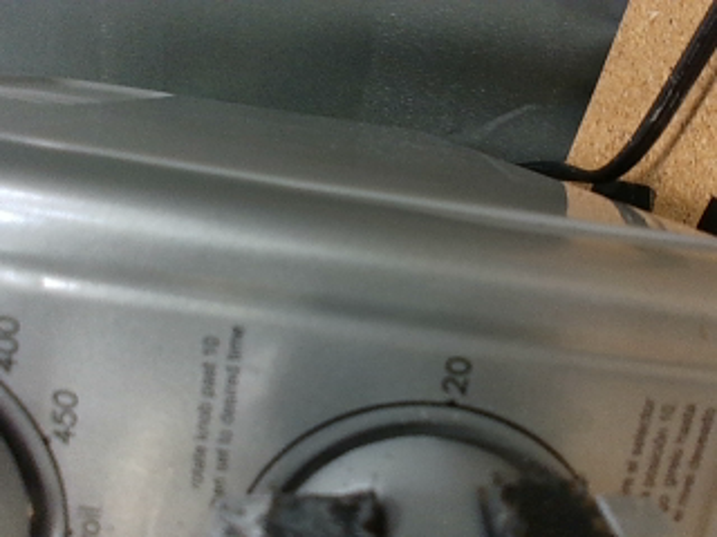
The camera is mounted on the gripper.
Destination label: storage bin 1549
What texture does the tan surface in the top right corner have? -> Speckled, like cork or particleboard
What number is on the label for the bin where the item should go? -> The item should go to storage bin 1549.
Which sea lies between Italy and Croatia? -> The Adriatic Sea lies between Italy and Croatia.
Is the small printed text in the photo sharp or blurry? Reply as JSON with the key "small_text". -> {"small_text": "blurry"}
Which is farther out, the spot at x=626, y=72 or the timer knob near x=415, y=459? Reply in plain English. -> The spot at x=626, y=72 lies farther out.
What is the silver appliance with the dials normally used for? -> It looks like a toaster oven, which is normally used for toasting or baking food.
